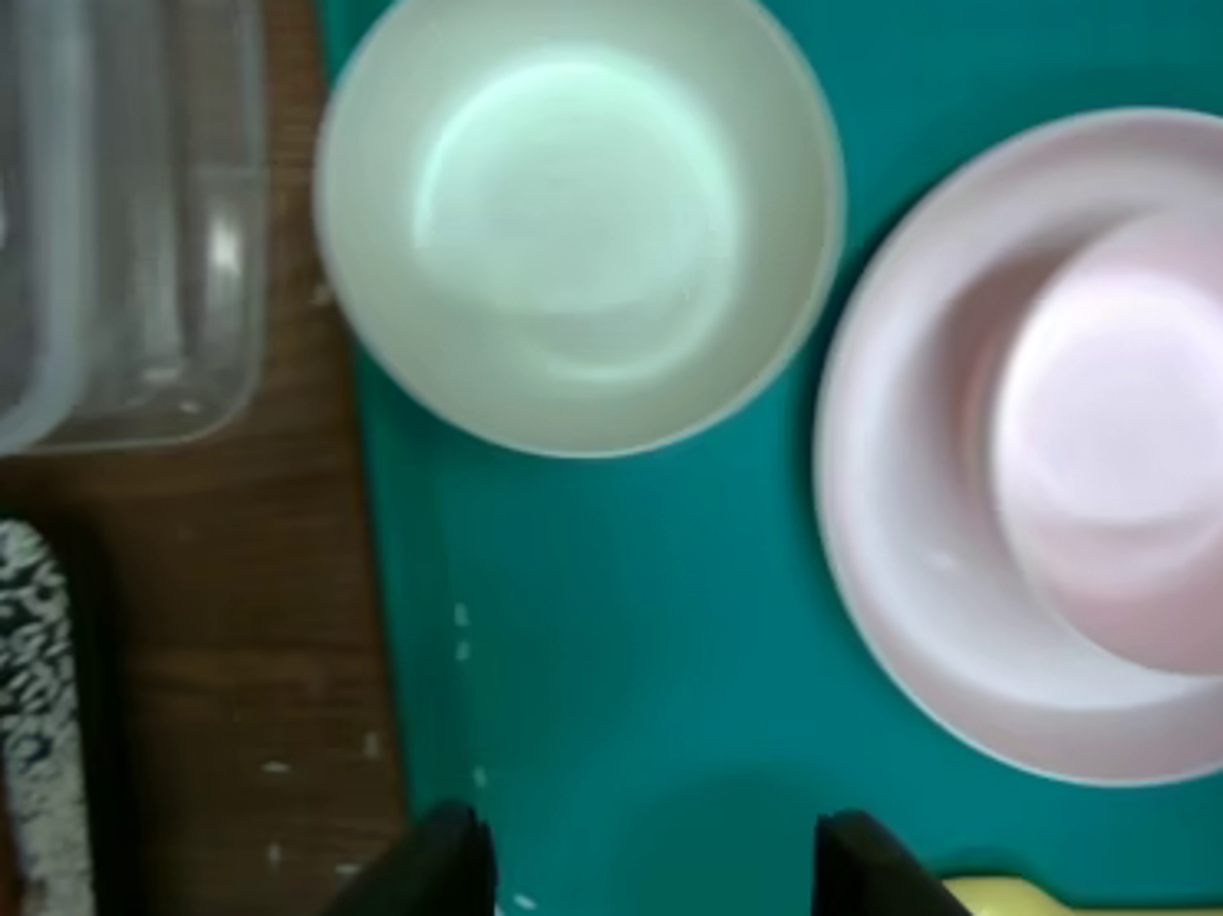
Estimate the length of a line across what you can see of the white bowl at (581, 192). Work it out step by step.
Physical span ≈ 12.2 cm
Edge pixels: (314, 194), (842, 194)
Span in pixels = 842 - 314 = 528 px
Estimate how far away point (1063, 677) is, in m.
0.31
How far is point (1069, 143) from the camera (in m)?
0.29
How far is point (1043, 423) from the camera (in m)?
0.31
